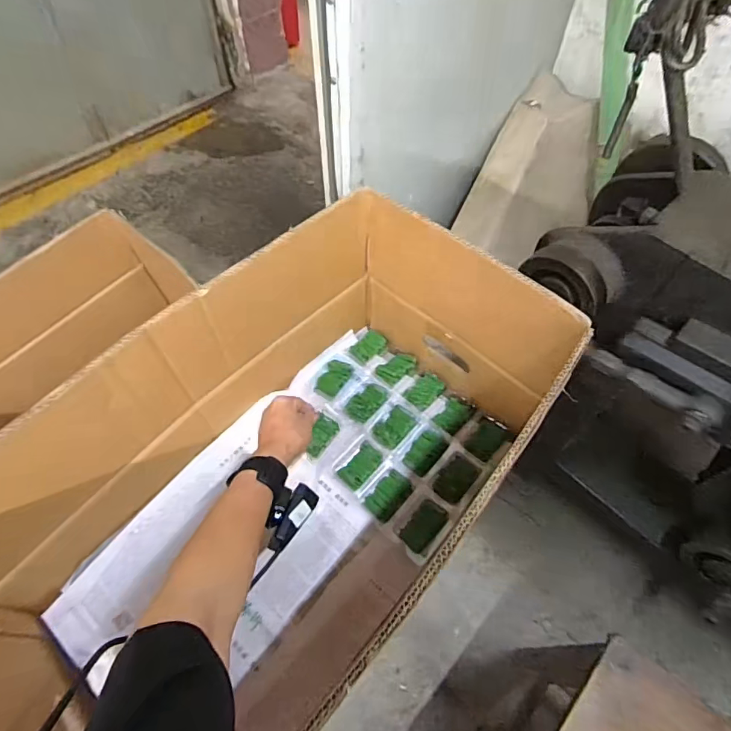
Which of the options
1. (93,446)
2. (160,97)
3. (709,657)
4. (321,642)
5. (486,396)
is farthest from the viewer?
(160,97)

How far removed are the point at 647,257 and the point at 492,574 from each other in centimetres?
72.6

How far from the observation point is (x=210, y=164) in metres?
1.86

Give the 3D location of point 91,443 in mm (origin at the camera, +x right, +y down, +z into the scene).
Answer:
(-283, 81, 493)

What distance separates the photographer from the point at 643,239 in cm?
62.9

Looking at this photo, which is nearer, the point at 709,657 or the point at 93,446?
the point at 93,446

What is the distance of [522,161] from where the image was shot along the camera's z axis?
1042 mm

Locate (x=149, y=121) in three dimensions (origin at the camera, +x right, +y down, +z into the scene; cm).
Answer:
(-85.4, -96.1, 188.1)

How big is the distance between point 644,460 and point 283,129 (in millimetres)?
1851

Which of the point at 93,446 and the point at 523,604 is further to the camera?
the point at 523,604

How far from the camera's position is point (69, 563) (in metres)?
0.57

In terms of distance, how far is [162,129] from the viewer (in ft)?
6.29

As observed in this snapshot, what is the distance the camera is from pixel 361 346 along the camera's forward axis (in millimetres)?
779

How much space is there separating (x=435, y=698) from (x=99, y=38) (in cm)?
217.7

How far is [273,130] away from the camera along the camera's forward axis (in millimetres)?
2040

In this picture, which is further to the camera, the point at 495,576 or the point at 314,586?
the point at 495,576

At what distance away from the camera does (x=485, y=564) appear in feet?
3.42

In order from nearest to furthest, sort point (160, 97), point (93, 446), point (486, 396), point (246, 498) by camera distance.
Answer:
point (246, 498) < point (93, 446) < point (486, 396) < point (160, 97)

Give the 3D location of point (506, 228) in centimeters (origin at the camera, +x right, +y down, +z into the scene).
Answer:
(31.3, -30.3, 105.5)

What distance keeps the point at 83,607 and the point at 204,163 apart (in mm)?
1717

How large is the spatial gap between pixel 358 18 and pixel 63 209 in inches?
61.42

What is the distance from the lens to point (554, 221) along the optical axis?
112.2 centimetres

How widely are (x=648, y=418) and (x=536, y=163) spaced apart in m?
0.66
